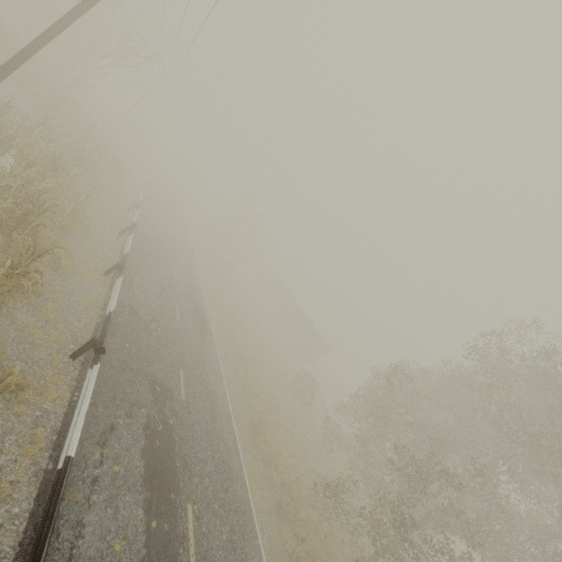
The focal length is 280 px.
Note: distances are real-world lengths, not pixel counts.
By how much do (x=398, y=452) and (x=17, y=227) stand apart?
1681cm

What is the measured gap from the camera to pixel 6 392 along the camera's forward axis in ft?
18.6

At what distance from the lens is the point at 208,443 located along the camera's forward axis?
404 inches

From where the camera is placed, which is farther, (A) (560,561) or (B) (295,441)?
(B) (295,441)

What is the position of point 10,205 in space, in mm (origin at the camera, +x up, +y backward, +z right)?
(2264, -8375, -8048)

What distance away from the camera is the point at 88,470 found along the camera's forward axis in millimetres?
6082

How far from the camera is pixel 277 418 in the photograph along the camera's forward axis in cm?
1875

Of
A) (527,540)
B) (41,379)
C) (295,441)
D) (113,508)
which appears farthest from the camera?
(295,441)

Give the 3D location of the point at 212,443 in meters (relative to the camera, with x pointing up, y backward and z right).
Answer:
(-6.05, -10.44, -2.56)

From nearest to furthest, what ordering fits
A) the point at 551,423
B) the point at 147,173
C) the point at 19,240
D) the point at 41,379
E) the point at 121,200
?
the point at 41,379
the point at 19,240
the point at 551,423
the point at 121,200
the point at 147,173

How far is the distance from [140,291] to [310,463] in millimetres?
15159

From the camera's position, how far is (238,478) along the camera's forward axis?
10.6 m

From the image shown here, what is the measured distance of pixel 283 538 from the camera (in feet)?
35.6

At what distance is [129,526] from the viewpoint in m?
6.02

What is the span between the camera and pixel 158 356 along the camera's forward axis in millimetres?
11055

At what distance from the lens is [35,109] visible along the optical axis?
18.0 metres

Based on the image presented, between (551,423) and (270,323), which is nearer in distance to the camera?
(551,423)

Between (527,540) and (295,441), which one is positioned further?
(295,441)

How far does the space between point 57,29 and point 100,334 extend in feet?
32.1

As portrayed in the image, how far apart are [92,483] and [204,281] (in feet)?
66.3

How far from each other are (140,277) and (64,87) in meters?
20.1
